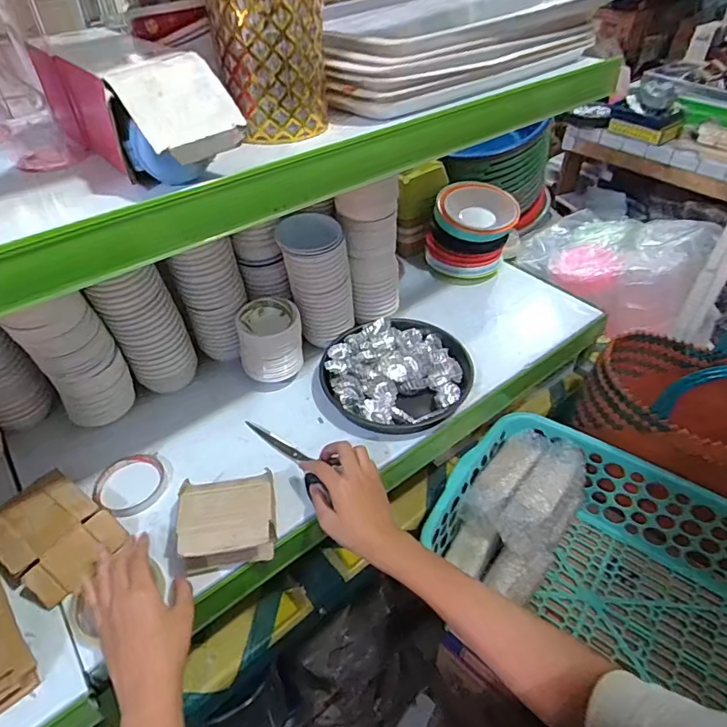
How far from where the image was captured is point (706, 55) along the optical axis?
2.16 metres

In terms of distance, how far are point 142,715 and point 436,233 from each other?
2.699 ft

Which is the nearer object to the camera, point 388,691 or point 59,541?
point 59,541

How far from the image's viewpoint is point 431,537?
68.6 cm

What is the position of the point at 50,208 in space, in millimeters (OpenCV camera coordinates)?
(-238, -118, 375)

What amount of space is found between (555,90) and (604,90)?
67 millimetres

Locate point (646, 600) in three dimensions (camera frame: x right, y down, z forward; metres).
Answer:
(0.411, 0.345, 0.707)

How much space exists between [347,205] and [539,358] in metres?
0.38

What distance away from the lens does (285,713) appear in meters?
0.81

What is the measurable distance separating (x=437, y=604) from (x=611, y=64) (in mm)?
725

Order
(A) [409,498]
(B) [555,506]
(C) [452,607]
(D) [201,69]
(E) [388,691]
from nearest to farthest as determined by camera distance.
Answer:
(D) [201,69], (C) [452,607], (B) [555,506], (A) [409,498], (E) [388,691]

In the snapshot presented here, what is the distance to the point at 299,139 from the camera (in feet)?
1.55

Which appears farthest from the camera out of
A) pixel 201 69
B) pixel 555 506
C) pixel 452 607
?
pixel 555 506

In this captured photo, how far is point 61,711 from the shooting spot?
1.437 ft

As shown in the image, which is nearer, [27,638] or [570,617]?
[27,638]

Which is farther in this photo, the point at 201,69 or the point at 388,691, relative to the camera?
the point at 388,691

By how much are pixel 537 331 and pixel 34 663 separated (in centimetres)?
77.6

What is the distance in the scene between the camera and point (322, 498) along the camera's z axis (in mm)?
548

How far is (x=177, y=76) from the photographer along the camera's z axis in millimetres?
365

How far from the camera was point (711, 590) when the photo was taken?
71.0 cm

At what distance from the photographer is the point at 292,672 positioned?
2.851 ft

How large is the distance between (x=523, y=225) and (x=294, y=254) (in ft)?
2.85

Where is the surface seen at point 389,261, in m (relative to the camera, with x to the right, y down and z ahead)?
(0.040, -0.158, 0.765)
